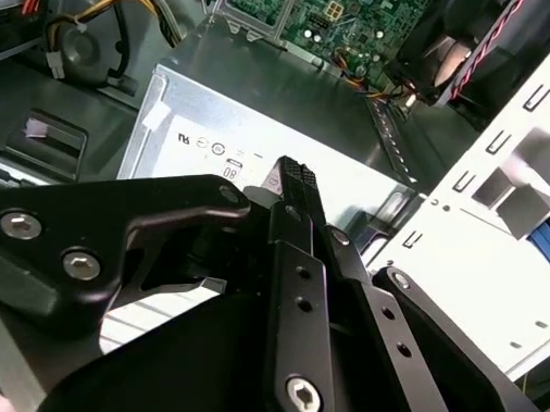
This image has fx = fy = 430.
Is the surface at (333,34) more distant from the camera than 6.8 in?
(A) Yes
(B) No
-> (A) Yes
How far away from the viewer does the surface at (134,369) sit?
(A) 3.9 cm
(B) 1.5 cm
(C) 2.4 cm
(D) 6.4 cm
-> (D) 6.4 cm
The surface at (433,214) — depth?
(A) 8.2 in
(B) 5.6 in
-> (A) 8.2 in
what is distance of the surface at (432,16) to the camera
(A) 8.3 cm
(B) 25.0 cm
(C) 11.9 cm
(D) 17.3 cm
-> (B) 25.0 cm
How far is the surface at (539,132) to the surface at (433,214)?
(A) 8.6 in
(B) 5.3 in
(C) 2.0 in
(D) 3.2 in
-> (A) 8.6 in
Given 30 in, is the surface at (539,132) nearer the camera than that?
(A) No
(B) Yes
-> (B) Yes
